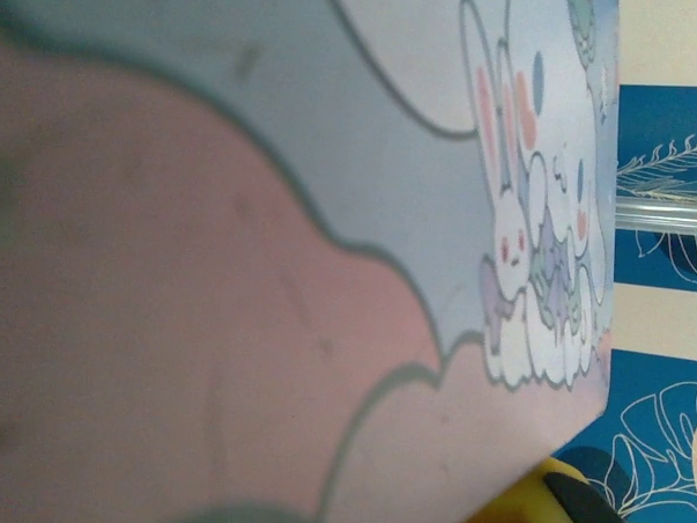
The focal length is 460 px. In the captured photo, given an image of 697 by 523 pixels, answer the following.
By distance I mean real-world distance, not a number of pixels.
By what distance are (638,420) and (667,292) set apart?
0.211m

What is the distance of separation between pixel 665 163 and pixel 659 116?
11.3 centimetres

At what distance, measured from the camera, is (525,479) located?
6.2cm

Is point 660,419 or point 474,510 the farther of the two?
point 660,419

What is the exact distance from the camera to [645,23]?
0.457 metres

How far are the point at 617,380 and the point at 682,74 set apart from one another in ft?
1.417

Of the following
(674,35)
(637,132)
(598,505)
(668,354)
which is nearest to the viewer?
(598,505)

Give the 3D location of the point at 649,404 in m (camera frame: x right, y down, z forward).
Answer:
(0.446, 0.212, 0.662)

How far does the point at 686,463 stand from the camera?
62.8 cm

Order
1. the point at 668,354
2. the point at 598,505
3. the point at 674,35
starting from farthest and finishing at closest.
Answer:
1. the point at 668,354
2. the point at 674,35
3. the point at 598,505

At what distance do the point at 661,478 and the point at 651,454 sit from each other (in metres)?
0.032

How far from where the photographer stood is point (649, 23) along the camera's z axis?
0.457 metres

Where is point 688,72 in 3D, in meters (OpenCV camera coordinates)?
(0.384, -0.214, 0.500)

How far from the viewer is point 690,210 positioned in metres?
0.724

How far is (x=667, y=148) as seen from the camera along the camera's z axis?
619 millimetres

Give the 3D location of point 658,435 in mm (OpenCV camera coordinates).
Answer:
(448, 252, 646)

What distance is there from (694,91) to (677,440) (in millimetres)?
475

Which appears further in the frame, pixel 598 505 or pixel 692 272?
pixel 692 272

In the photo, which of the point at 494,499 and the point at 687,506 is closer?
the point at 494,499

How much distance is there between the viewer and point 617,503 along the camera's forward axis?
0.625 metres

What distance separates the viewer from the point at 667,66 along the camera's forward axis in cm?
49.8

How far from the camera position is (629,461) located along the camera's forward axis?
25.21 inches

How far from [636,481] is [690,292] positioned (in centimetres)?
30.6
